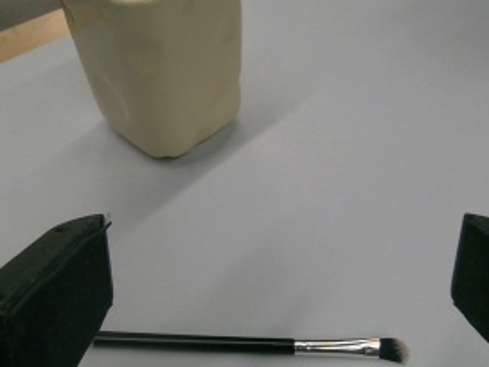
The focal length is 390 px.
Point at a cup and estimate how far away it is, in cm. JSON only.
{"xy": [166, 65], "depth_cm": 20.2}
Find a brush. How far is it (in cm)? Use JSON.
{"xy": [256, 346], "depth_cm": 18.5}
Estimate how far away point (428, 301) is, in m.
0.199
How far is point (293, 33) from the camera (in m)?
0.362
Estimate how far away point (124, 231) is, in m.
0.228
